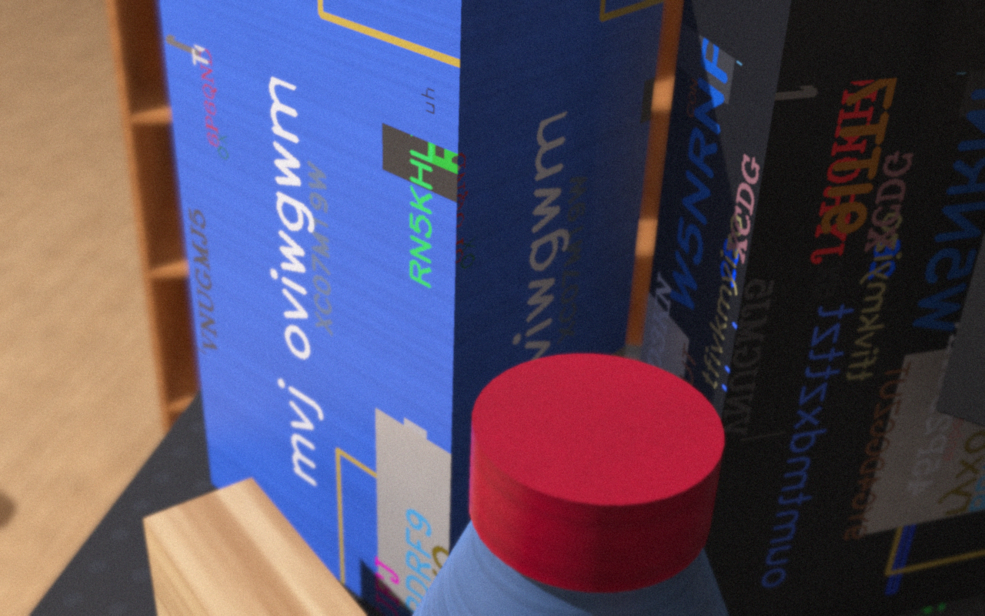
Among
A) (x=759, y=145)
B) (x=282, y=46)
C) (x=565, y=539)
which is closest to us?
(x=565, y=539)

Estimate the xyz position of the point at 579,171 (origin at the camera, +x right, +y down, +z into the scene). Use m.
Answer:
(0.018, -0.028, 0.243)

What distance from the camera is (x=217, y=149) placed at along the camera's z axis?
0.876 feet

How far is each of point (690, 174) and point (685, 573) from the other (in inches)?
4.55

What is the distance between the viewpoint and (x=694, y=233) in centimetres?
24.2

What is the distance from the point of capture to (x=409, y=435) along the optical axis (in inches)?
10.06

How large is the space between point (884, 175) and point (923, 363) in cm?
5.0

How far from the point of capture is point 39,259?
2.288m

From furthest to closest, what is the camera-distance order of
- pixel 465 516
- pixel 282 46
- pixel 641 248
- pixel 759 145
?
pixel 641 248, pixel 465 516, pixel 282 46, pixel 759 145

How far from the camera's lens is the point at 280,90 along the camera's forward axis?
24.2cm

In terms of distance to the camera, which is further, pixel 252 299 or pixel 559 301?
pixel 252 299

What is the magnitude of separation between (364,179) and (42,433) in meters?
1.734

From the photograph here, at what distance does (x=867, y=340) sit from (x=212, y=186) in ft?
0.491

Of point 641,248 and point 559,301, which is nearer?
point 559,301

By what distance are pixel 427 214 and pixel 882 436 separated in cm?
11.4

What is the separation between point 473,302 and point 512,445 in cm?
9.8

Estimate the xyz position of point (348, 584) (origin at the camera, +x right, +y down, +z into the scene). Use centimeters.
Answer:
(-3.6, 7.0, 29.8)

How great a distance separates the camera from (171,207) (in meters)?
1.347

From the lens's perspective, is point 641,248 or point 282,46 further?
point 641,248

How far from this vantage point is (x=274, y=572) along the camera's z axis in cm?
24.8

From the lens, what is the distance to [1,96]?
3.000 meters

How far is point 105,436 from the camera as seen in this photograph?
181.9 cm

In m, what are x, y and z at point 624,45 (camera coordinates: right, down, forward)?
(0.027, -0.053, 0.238)
